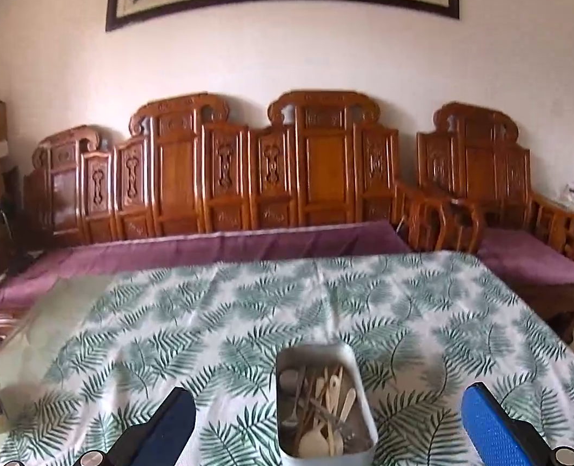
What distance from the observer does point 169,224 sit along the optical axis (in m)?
1.573

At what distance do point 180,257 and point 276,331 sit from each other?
2.608 feet

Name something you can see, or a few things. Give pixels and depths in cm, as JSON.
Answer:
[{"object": "utensils", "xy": [324, 407], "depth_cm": 43.0}]

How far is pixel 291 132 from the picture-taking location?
5.000 feet

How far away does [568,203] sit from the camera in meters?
1.354

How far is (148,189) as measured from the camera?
1556 millimetres

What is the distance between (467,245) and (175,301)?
0.975m

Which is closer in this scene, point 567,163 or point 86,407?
point 86,407

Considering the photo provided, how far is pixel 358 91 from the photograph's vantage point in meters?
1.501

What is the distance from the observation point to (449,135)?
1504 mm

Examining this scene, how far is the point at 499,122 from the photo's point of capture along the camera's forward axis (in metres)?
1.467

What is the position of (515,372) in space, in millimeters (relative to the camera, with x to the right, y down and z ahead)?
(412, 238, 455)

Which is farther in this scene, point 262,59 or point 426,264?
point 262,59

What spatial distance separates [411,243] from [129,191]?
4.461 ft

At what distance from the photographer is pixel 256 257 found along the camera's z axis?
1.254 meters

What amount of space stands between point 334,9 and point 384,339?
155.4 centimetres

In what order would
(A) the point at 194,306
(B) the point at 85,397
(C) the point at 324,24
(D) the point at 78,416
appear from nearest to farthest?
(D) the point at 78,416, (B) the point at 85,397, (A) the point at 194,306, (C) the point at 324,24

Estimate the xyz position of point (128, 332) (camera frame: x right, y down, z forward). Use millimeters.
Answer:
(-353, 200, 647)
